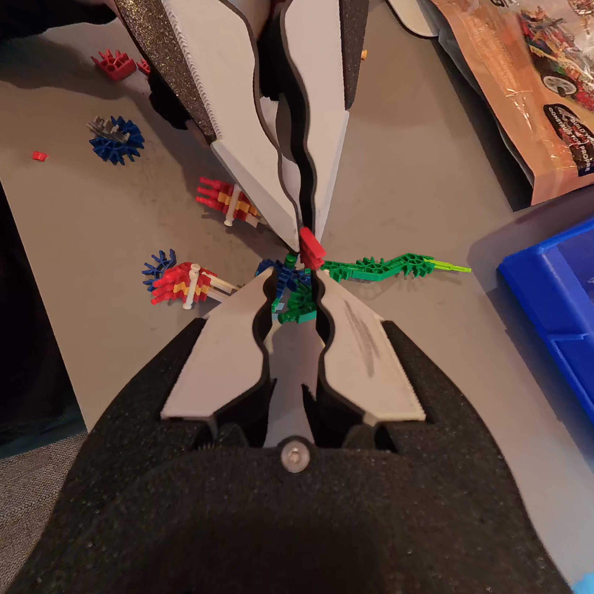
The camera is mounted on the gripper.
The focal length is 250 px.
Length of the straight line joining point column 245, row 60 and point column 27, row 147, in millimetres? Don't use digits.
Two hundred twenty-two millimetres.

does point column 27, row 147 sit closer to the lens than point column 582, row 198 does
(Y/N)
Y.

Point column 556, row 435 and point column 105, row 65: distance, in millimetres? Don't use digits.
Four hundred seventy-four millimetres.

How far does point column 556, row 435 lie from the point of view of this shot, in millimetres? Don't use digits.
One hundred ninety-six millimetres.

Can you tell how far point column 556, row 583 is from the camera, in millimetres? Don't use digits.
Forty millimetres.

